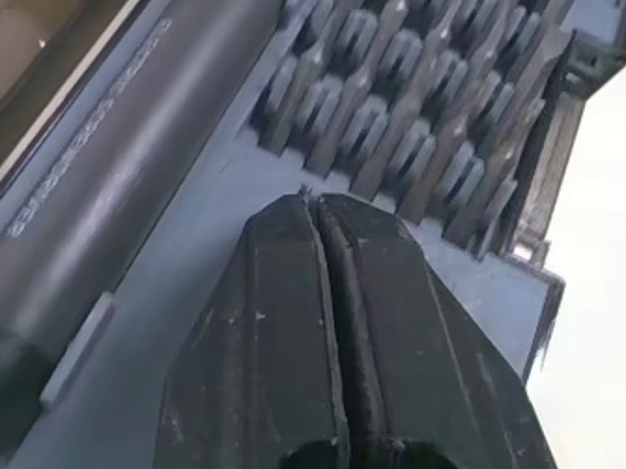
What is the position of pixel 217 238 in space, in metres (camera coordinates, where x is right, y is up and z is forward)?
(-0.014, -0.001, 0.104)

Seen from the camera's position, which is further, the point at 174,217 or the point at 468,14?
the point at 468,14

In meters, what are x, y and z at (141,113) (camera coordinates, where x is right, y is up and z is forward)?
(-0.024, 0.017, 0.099)

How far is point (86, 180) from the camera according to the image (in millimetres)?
94

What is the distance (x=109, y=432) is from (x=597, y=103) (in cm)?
10.3

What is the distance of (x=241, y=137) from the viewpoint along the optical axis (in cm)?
11.1

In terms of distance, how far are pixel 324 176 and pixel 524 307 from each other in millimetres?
34

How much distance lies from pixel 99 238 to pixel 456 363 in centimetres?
4.8

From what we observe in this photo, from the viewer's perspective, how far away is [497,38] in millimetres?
127

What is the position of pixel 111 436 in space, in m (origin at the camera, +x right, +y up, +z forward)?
(-0.025, -0.025, 0.092)

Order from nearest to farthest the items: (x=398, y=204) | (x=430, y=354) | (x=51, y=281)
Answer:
1. (x=430, y=354)
2. (x=51, y=281)
3. (x=398, y=204)

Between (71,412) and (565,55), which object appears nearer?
(71,412)

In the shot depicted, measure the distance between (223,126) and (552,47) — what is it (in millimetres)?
60

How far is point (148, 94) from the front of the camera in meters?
0.101

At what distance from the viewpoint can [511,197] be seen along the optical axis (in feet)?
0.387

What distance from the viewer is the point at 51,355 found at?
0.087 meters

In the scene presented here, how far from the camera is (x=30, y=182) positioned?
96mm

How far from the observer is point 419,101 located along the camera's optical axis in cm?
11.8

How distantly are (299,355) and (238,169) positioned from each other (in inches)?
1.99

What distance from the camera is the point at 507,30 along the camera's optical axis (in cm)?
13.0

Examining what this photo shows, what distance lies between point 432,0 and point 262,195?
0.162 ft

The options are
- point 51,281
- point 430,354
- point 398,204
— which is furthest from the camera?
point 398,204

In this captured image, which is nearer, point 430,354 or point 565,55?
point 430,354
